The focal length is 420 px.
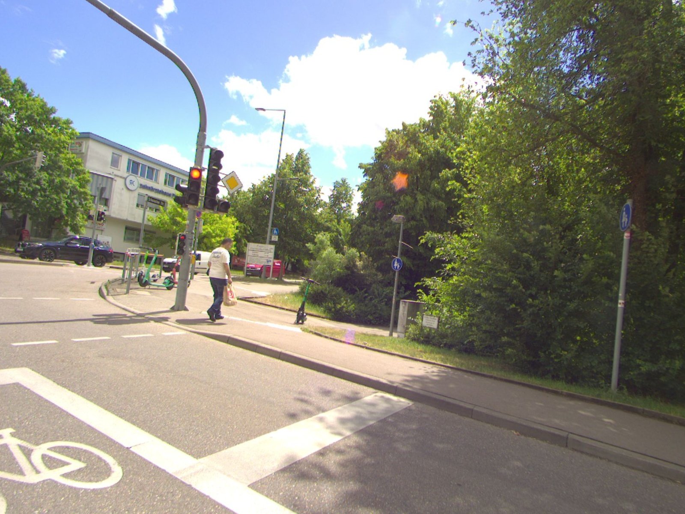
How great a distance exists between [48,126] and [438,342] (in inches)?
1278

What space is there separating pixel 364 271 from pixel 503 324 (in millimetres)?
12595

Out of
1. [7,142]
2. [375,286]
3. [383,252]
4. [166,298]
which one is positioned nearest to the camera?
[166,298]

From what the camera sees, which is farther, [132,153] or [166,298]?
[132,153]

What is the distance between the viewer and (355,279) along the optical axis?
20872mm

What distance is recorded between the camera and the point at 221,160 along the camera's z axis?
32.9 ft

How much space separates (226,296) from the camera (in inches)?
346

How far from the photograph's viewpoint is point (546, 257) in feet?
26.1

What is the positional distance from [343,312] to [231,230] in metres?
30.2

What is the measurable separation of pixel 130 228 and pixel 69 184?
1326cm

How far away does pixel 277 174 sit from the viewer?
25.8m

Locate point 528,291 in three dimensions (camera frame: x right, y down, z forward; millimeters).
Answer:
(3433, 619, 7649)

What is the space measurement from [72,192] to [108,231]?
927 centimetres

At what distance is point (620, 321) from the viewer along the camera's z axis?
723cm

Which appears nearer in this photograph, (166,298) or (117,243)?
(166,298)

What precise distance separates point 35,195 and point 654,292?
35206mm

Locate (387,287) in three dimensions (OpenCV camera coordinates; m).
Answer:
(2.51, 1.66, 23.47)

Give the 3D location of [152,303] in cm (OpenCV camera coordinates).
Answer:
(-462, 109, 1043)

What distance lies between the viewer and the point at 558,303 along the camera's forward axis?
7177 mm

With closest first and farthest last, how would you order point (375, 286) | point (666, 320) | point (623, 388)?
point (666, 320)
point (623, 388)
point (375, 286)

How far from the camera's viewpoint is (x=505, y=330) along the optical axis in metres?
7.70

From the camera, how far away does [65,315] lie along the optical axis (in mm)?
7813

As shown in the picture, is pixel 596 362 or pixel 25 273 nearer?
pixel 596 362
